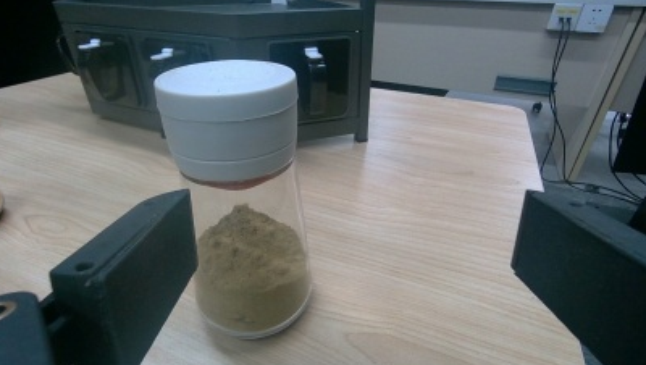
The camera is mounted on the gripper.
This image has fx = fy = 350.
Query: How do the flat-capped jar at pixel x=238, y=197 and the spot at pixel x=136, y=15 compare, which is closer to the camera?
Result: the flat-capped jar at pixel x=238, y=197
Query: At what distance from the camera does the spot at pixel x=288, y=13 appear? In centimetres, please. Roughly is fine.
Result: around 32 cm
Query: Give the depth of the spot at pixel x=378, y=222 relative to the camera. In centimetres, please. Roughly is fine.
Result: around 29 cm
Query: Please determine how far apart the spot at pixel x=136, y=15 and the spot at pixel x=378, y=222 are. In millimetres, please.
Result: around 328 mm
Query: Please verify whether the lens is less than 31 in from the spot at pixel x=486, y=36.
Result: no
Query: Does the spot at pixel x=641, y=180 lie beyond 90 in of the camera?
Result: no
